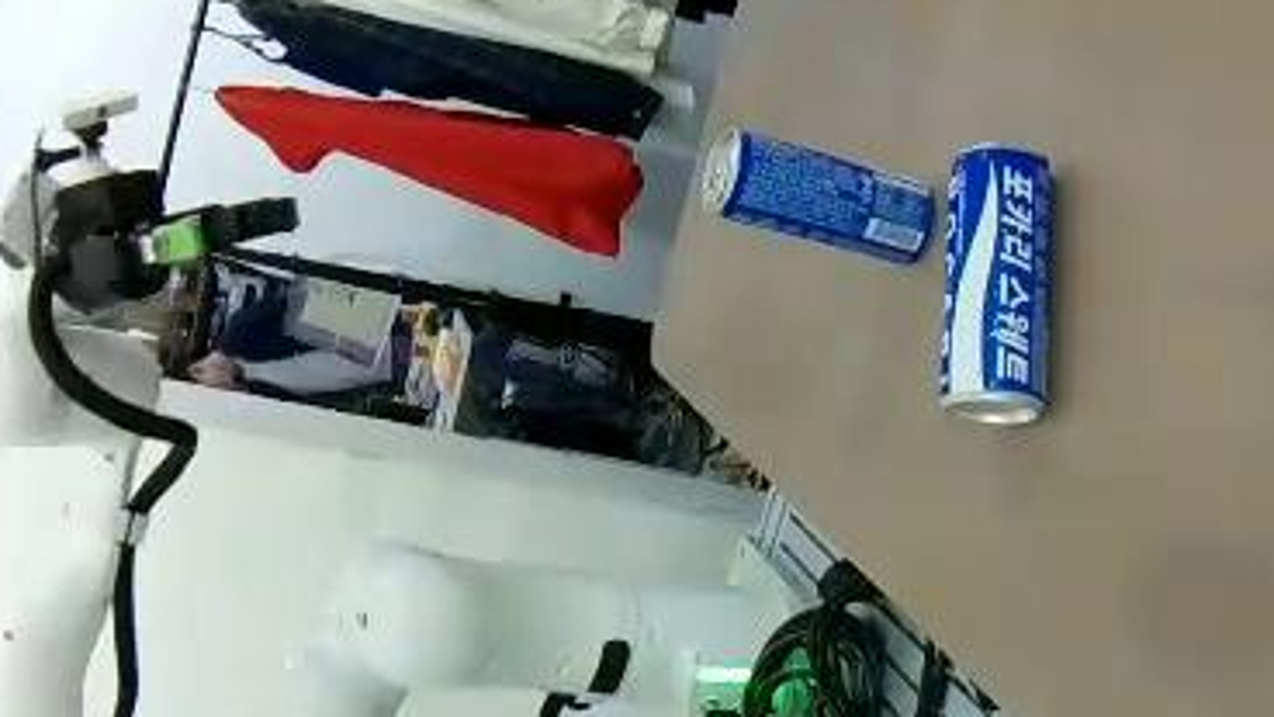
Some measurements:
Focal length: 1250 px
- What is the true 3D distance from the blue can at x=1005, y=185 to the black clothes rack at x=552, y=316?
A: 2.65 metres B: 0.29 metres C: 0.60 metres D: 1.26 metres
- A
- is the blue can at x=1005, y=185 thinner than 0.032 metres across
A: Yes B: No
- B
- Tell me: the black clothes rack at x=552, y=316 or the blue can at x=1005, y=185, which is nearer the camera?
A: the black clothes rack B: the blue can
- B
